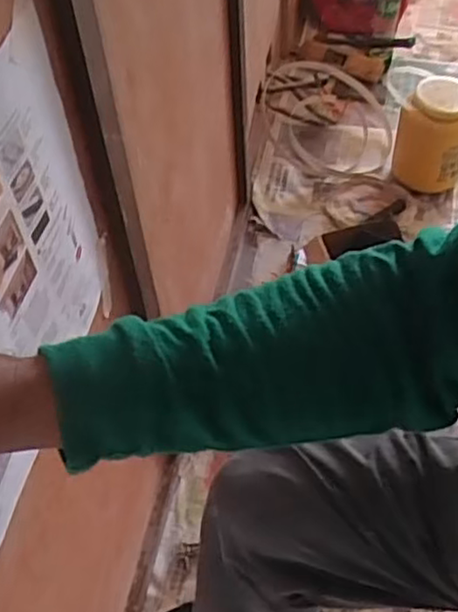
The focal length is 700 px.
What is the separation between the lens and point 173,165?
0.973 m

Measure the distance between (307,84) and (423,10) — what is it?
1.359ft

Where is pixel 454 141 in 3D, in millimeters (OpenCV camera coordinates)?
(445, -325, 1380)

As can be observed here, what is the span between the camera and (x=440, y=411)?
386 millimetres

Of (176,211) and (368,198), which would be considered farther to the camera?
(368,198)

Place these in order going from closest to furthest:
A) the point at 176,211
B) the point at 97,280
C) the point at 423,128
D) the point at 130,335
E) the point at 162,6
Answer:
the point at 130,335
the point at 97,280
the point at 176,211
the point at 162,6
the point at 423,128

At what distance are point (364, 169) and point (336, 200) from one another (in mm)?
116

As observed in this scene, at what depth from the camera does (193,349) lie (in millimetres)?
353

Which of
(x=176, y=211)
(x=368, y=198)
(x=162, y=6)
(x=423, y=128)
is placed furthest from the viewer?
(x=368, y=198)

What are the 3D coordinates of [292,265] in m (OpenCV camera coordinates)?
(0.129, -0.082, 1.421)

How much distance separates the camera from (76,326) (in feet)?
2.285

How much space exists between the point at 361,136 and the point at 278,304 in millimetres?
1338

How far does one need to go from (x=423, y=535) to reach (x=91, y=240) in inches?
16.61

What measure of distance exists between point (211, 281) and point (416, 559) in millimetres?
793

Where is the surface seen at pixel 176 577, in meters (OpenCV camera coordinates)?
(-0.083, 0.429, 1.098)

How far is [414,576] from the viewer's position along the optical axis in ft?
1.908

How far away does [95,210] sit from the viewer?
2.392ft

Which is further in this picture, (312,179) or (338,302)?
(312,179)

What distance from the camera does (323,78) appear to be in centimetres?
164.5

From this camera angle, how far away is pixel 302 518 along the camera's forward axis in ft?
1.987

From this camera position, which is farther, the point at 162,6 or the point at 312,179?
the point at 312,179

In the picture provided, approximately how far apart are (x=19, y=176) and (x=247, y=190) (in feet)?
3.430

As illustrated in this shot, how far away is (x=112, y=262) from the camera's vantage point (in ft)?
2.583
